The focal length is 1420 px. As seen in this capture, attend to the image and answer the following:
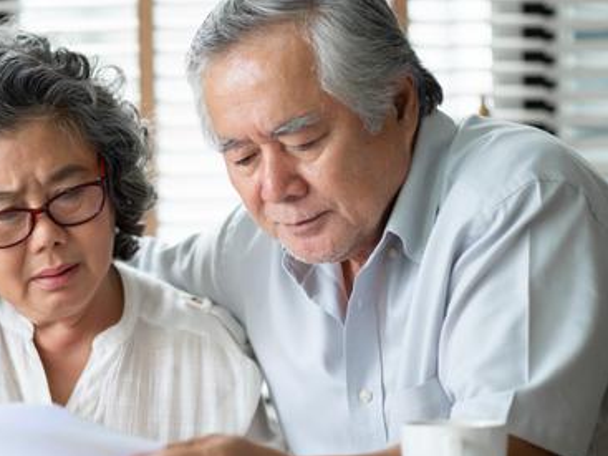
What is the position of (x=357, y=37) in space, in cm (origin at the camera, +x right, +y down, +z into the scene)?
(8, -28, 209)

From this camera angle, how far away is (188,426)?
7.30ft

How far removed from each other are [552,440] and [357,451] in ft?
1.62

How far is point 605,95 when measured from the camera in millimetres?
3588

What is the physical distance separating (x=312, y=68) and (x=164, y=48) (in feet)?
4.86

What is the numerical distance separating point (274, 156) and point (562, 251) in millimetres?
445

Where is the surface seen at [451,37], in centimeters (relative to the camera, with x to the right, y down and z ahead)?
(37, -48, 360)

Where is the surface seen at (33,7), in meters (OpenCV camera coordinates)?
(-0.68, -0.56, 3.55)

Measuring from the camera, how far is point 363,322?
2189 mm

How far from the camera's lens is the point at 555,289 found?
1888mm

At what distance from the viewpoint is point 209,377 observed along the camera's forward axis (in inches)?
88.2

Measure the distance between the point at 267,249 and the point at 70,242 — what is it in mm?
380

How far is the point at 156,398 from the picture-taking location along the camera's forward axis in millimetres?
2235

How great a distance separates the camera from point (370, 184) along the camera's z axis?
2149 millimetres

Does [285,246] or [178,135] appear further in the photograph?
[178,135]

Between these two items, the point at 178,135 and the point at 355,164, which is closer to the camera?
the point at 355,164

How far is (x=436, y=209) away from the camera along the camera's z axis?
2162 millimetres

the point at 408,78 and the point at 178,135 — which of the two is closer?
the point at 408,78

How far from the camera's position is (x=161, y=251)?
2.54 m

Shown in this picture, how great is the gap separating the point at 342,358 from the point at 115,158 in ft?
1.63

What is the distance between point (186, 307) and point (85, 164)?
29 cm
